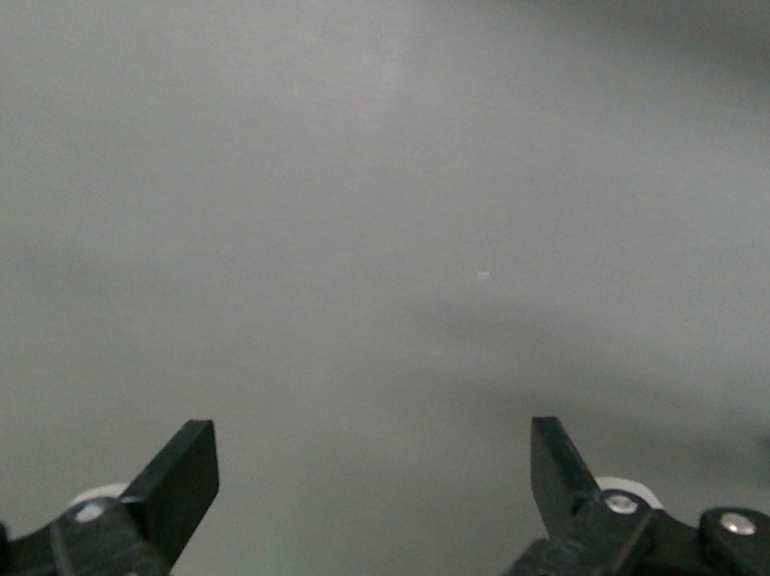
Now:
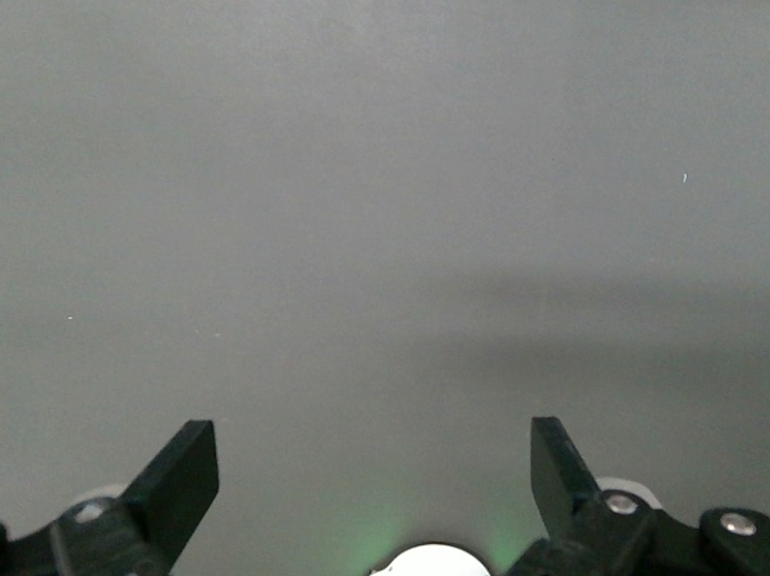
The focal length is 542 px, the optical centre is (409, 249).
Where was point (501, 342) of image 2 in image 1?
[274, 405]
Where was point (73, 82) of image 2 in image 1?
out of view
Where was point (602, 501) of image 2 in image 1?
on the gripper
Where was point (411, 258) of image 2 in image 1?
[195, 296]
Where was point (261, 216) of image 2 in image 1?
[47, 217]
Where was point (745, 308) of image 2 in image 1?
[526, 422]
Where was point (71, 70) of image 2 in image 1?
out of view
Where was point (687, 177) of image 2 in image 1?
[487, 276]
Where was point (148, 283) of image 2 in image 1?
out of view
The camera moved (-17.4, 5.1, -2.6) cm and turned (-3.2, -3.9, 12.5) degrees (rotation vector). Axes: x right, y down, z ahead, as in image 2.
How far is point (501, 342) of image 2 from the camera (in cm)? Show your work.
Match in image 1: (274, 405)
Lens distortion: small
Corrected for the turn = (274, 405) rotated by (3.2, 3.9, -12.5) degrees = (347, 392)
Shift in x = 347 - 501 = -154 px
Pixels from centre = 347 - 409 = -62 px
Depth = (focal length * move right - pixels from centre * move ahead) / shift = (542 * (-17.4) - (-62) * (-2.6)) / (-154) = (-9430.8 - 161.2) / (-154) = -9592 / (-154) = 62.3 cm
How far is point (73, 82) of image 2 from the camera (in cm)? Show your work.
Match in image 1: out of view, so can't triangulate
Depth by eye ≈ 59.4 cm
